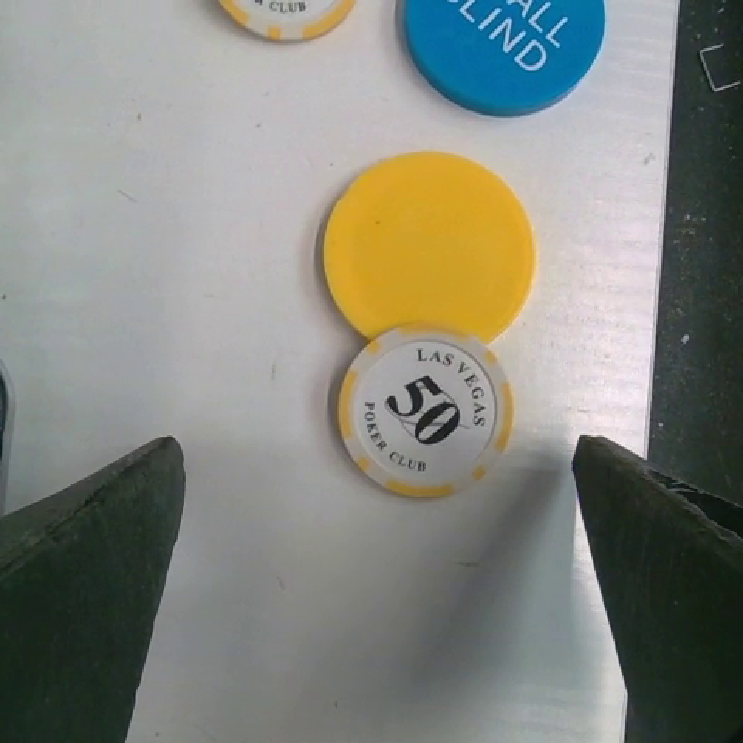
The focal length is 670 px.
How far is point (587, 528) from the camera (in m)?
0.143
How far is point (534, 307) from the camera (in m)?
0.161
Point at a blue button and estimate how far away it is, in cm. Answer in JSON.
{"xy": [505, 53], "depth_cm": 16.3}
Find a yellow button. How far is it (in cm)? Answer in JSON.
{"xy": [426, 232], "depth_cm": 15.7}
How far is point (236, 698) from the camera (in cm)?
14.9
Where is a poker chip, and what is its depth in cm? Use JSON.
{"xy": [426, 390], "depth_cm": 15.1}
